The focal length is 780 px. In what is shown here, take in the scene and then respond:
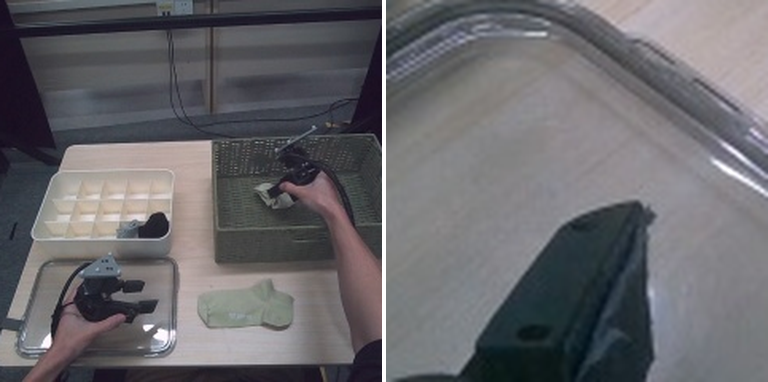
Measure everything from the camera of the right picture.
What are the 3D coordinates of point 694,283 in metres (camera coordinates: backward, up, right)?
(-0.152, -0.018, 0.023)

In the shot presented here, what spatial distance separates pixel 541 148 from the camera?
16.7 cm

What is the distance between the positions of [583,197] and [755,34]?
0.220 ft

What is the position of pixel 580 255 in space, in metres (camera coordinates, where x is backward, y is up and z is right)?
(-0.091, -0.007, 0.001)

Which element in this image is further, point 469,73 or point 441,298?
point 469,73

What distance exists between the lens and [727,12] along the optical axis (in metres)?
0.195

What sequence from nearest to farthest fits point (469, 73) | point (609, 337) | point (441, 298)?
point (609, 337)
point (441, 298)
point (469, 73)

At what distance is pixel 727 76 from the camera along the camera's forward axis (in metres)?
0.184

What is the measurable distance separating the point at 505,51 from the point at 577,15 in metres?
0.019

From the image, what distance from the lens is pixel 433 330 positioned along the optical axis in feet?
0.475

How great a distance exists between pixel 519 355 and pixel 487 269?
79 millimetres

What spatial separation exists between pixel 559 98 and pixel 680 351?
0.206 ft

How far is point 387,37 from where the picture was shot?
0.178 m

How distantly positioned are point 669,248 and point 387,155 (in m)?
0.058

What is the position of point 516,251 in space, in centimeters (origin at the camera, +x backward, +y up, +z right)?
(-15.4, -1.2, -1.1)

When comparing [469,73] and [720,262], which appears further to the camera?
[469,73]

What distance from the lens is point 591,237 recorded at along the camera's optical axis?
95 millimetres

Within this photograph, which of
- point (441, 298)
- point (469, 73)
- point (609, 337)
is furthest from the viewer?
point (469, 73)

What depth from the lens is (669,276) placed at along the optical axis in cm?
15.2

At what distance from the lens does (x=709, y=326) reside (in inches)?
5.77

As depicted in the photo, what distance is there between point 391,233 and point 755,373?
7.2 centimetres

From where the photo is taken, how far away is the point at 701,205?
0.161 meters
